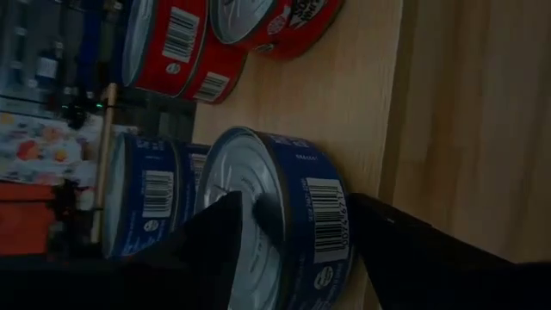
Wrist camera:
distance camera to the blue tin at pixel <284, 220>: 4 inches.
